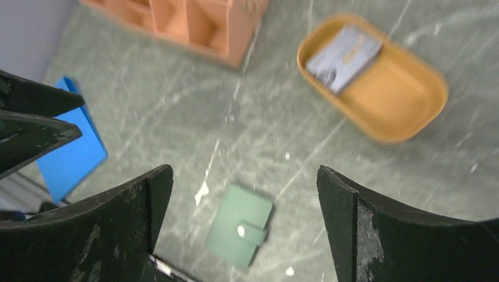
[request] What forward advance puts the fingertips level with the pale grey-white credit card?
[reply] 0.23 m
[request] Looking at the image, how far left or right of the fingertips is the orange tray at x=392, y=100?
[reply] 0.19 m right
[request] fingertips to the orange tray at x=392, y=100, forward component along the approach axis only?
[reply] 0.18 m
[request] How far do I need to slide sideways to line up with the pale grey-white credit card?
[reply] 0.13 m right
